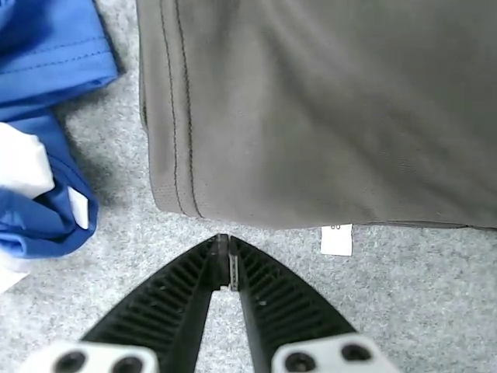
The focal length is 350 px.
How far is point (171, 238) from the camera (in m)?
0.183
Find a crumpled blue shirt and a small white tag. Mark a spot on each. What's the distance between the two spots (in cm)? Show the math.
Crumpled blue shirt: pixel (46, 46), depth ≈ 14.3 cm
Small white tag: pixel (337, 239), depth ≈ 18.2 cm
Offset in the image plane ≈ 15.4 cm
Depth offset = 18.2 - 14.3 = 3.9 cm
Straight-line distance = √(offset in the image plane² + depth offset²) = √(15.4² + 3.9²) = 15.9 cm
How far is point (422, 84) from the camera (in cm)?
15.6
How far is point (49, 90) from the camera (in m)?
0.146
